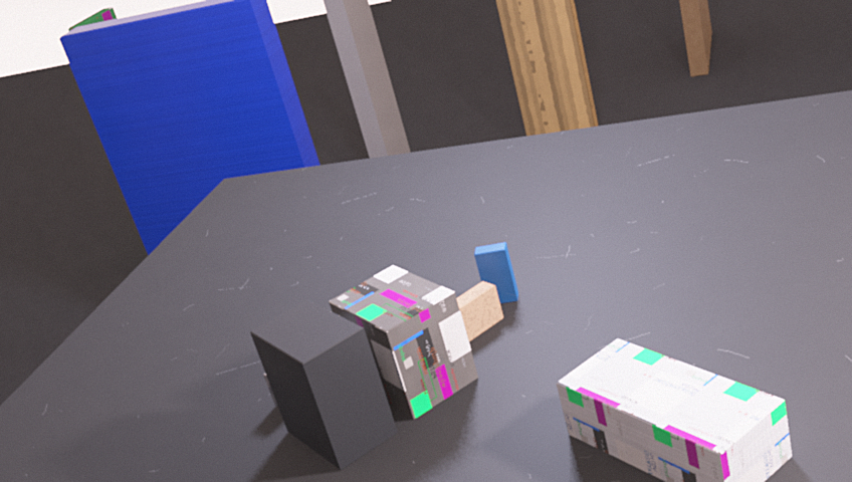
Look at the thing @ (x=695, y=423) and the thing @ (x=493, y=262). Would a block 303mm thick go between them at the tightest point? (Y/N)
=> N
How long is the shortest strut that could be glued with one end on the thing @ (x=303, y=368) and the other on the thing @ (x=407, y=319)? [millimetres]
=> 19mm
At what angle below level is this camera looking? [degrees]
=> 25 degrees
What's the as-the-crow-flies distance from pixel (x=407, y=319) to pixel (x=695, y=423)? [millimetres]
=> 241mm
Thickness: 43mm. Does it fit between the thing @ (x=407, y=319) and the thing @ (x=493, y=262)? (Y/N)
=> Y
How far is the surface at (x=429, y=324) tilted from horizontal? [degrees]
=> 90 degrees
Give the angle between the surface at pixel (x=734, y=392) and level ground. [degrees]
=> 0 degrees
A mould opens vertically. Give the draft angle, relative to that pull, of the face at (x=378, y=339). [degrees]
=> 0 degrees
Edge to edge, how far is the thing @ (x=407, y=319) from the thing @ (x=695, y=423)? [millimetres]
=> 118mm
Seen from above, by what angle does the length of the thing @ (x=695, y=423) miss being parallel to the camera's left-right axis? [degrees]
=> 52 degrees
